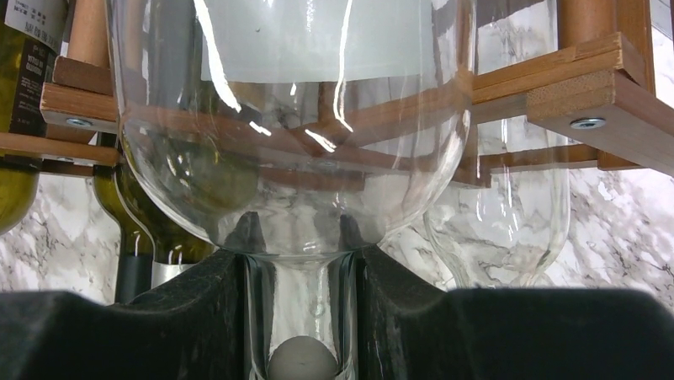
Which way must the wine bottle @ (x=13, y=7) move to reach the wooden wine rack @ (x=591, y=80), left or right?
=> Right
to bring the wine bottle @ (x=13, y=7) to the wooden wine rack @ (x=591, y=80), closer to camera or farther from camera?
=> Closer
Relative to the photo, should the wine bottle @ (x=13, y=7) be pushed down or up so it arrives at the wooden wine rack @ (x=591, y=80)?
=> Down
